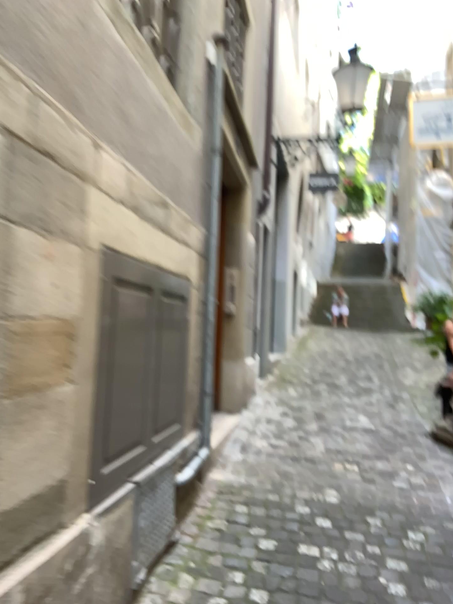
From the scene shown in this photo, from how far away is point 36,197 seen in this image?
1314 mm

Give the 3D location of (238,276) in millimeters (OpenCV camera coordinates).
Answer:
(110, -248, 4894)

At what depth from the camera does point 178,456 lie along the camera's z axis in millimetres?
2665

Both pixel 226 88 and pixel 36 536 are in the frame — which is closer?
pixel 36 536

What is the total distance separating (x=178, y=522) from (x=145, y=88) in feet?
6.87

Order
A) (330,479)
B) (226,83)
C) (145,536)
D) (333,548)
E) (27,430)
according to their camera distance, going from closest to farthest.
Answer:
(27,430)
(145,536)
(333,548)
(330,479)
(226,83)

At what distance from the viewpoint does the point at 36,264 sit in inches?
52.1

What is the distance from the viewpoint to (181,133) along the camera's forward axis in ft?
8.84

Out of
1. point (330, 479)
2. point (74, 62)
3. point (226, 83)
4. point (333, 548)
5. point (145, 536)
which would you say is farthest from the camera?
point (226, 83)

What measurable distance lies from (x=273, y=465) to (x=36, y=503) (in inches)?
92.0

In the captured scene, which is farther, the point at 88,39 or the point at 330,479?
the point at 330,479

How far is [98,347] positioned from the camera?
1.71 m

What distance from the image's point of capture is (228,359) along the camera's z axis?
475 cm

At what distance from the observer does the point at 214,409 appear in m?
4.63

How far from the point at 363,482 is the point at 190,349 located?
1.44 m

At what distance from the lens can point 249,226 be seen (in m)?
4.97

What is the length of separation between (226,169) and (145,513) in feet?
10.6

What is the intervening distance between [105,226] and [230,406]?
129 inches

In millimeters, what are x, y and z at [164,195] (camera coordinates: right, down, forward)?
(-292, -501, 2409)

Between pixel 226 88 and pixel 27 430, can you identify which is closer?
pixel 27 430

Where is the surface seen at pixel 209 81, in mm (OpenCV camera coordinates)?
(-107, -1400, 3250)

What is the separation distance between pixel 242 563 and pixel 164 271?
1363 mm

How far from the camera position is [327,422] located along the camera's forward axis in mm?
4455
